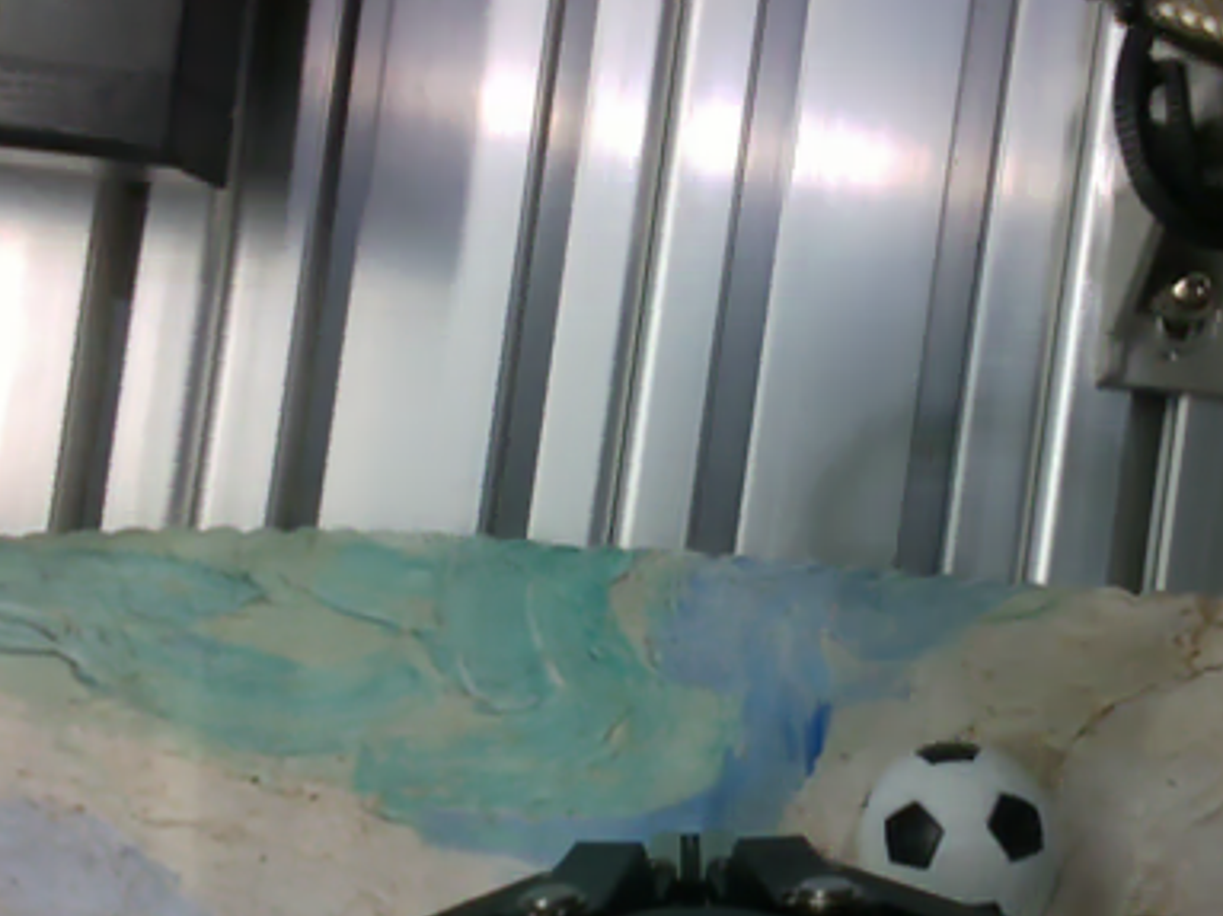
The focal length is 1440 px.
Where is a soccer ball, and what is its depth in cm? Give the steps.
Location: (956, 815)
Endpoints: (873, 792), (1055, 852)
Span in the image = sqrt((1055 - 873)**2 + (852 - 792)**2) = 192 px
True span ~ 3.1 cm
Depth = focal length * true span / span in the image = 1440 * 3.1 / 192 = 23.2 cm
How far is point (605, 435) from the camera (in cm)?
27.1
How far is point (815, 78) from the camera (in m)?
0.273
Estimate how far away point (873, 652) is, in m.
0.269
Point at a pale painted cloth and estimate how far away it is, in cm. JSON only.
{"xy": [78, 758], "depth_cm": 26.8}
